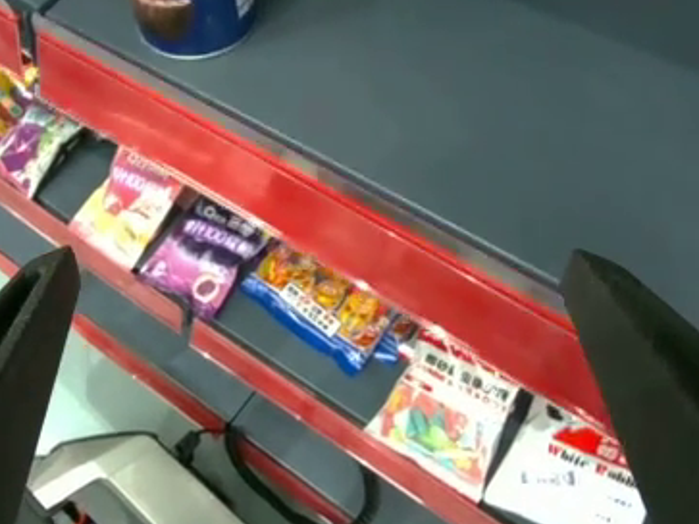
The spot at (413, 486) appears at a camera distance of 64.0 centimetres.
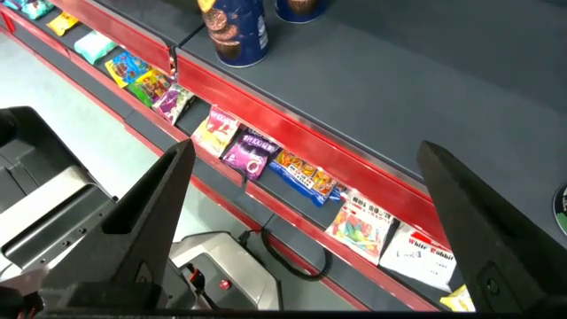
The spot at (198, 109) appears at a camera distance of 83.8 centimetres.
